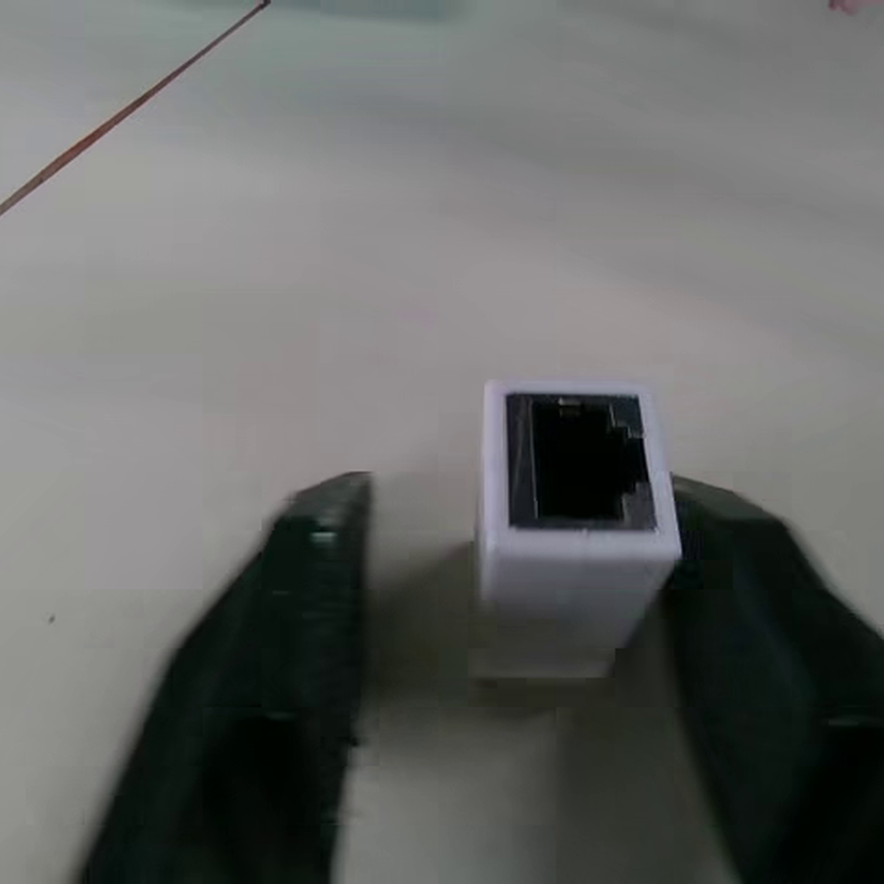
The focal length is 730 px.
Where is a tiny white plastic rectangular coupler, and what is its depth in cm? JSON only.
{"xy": [568, 593], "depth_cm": 7.6}
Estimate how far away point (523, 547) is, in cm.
7.2
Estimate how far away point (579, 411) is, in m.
0.083
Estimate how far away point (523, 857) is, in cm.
7.6
